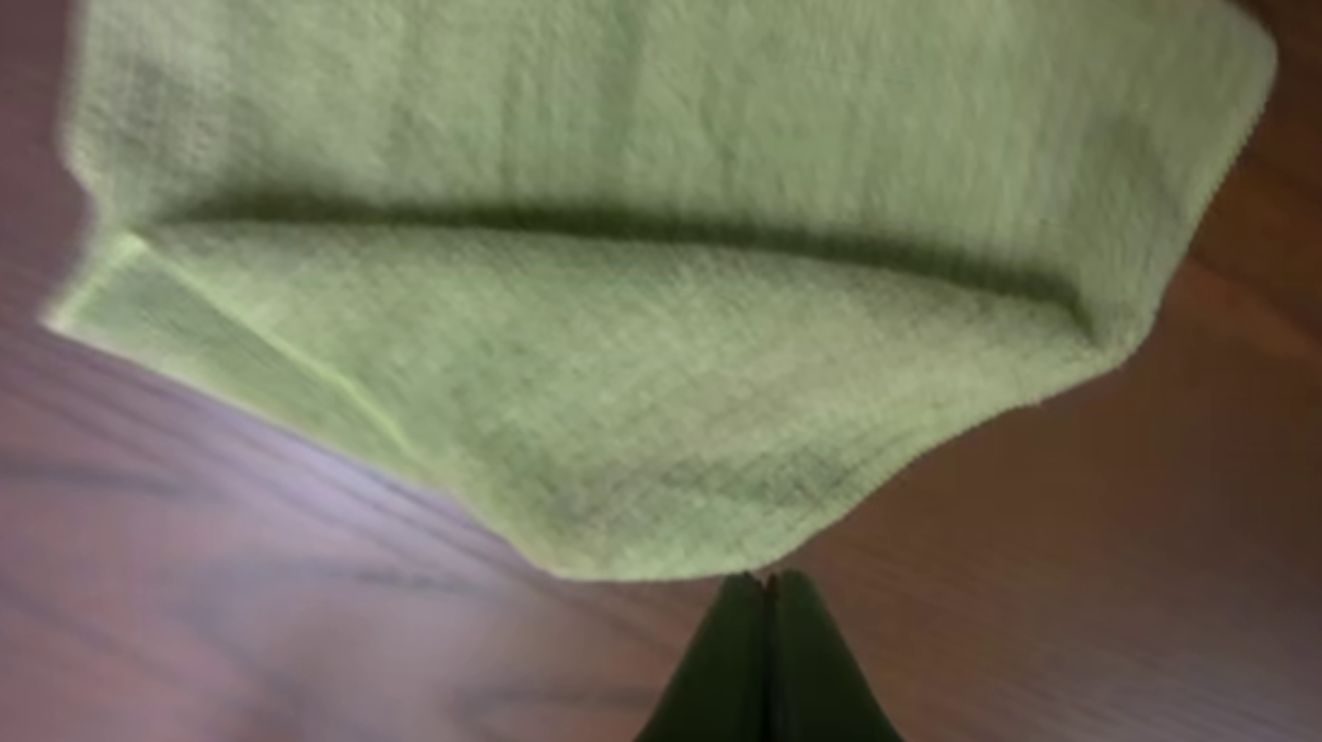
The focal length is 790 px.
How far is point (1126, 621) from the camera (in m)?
0.268
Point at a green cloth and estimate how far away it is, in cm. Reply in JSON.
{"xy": [629, 207], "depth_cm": 22.3}
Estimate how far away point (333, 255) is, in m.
0.207
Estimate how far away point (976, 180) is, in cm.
22.2
